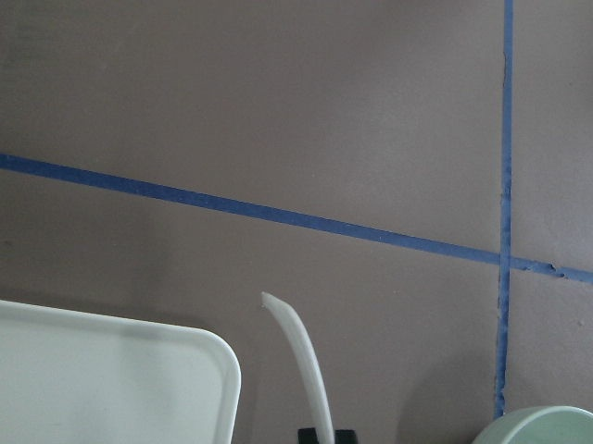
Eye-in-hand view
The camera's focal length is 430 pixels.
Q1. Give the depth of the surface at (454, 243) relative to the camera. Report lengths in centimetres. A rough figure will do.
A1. 35 cm.

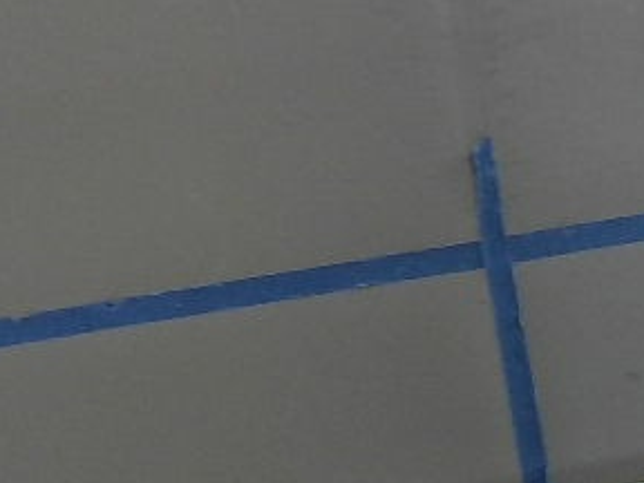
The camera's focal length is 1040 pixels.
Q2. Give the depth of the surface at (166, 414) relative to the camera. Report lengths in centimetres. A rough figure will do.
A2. 36 cm.

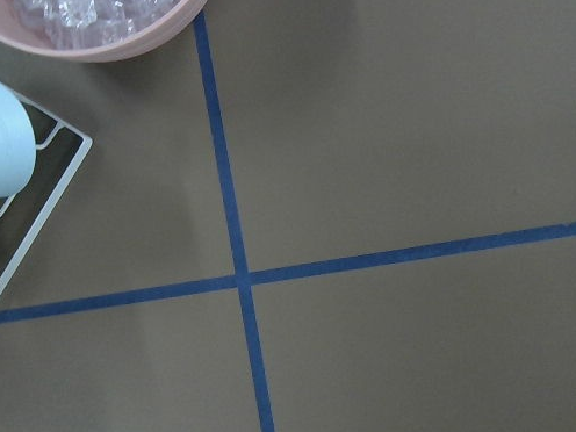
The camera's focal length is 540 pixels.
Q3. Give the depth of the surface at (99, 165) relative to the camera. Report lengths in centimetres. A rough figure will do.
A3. 41 cm.

